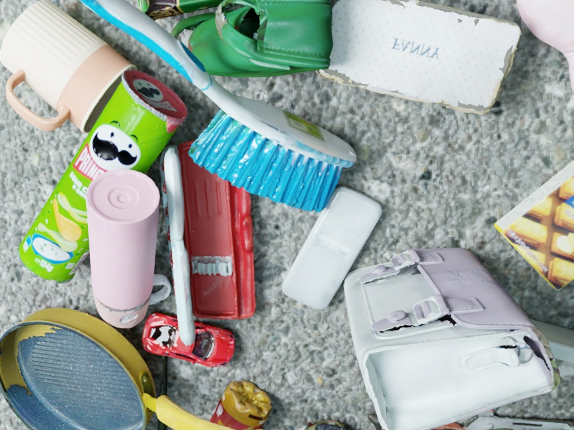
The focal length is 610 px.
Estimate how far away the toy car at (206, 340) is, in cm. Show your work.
Opposite edges: (143, 330), (234, 352)
Real size parallel to the image plane ≈ 10.6 cm
Apparent size = √((234 − 143)² + (352 − 330)²) = 94 px
Distance = focal length × real size / apparent size = 610 × 10.6 / 94 = 68.8 cm
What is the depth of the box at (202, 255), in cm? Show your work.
Opposite edges: (170, 146), (193, 340)
Real size parallel to the image plane ≈ 20.1 cm
Apparent size = √((193 − 170)² + (340 − 146)²) = 195 px
Distance = focal length × real size / apparent size = 610 × 20.1 / 195 = 62.9 cm
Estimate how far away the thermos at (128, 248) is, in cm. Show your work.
Opposite edges: (115, 169), (134, 326)
Real size parallel to the image plane ≈ 16.0 cm
Apparent size = √((134 − 115)² + (326 − 169)²) = 158 px
Distance = focal length × real size / apparent size = 610 × 16.0 / 158 = 61.8 cm
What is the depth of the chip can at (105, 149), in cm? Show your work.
Opposite edges: (162, 82), (44, 278)
Real size parallel to the image plane ≈ 23.2 cm
Apparent size = √((162 − 44)² + (278 − 82)²) = 229 px
Distance = focal length × real size / apparent size = 610 × 23.2 / 229 = 61.8 cm
